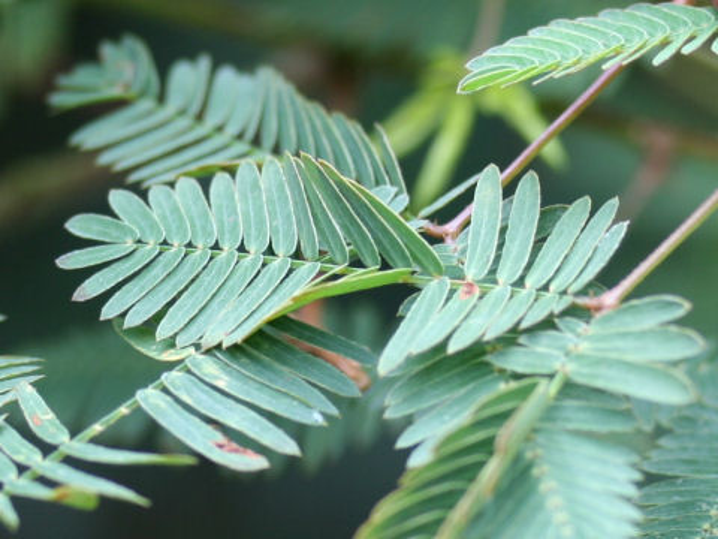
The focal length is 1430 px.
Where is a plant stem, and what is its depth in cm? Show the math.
Pixel: (530, 151)
Edges: (436, 237), (623, 65)
Span in the image = √((623 - 436)² + (237 - 65)²) = 254 px
Real span ≈ 2.9 cm
Distance from the camera = focal length · real span / span in the image = 1430 · 2.9 / 254 = 16.3 cm
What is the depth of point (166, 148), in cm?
20.4
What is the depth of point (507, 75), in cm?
15.9
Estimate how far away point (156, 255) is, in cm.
16.8
